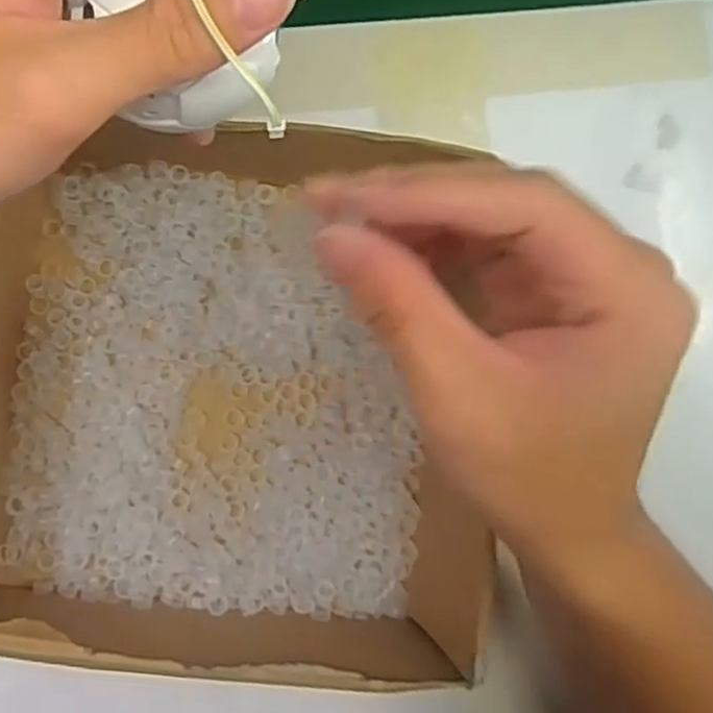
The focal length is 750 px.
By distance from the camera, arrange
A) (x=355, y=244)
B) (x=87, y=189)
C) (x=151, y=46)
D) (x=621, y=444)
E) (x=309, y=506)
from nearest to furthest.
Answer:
(x=151, y=46), (x=355, y=244), (x=621, y=444), (x=87, y=189), (x=309, y=506)

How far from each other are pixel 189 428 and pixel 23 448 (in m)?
0.07

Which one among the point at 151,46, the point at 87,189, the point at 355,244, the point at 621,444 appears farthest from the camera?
the point at 87,189

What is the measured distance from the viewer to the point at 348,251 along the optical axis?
0.20 meters

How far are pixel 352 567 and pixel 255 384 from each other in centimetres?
9.1

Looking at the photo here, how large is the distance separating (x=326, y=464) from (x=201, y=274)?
103mm

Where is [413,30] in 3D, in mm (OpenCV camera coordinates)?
(24, -157, 358)

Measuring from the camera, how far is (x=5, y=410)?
1.038ft

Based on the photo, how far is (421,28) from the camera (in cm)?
35.8

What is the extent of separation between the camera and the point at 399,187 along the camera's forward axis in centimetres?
19.7

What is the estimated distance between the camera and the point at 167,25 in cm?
15.9

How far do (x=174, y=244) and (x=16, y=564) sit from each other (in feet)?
0.52

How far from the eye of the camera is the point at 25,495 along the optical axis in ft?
1.04

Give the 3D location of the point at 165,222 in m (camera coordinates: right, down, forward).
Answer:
(-0.088, -0.061, 0.326)

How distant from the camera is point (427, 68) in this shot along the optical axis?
1.199ft

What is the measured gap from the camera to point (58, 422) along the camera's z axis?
0.32m

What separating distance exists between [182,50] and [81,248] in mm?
184

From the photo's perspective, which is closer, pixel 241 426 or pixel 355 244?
pixel 355 244

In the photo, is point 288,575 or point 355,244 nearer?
point 355,244

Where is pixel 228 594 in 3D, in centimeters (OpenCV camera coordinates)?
(-6.0, 10.3, 33.9)

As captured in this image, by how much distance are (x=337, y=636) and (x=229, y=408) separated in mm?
107

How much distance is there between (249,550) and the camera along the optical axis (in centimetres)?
34.5

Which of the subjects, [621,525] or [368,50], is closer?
[621,525]
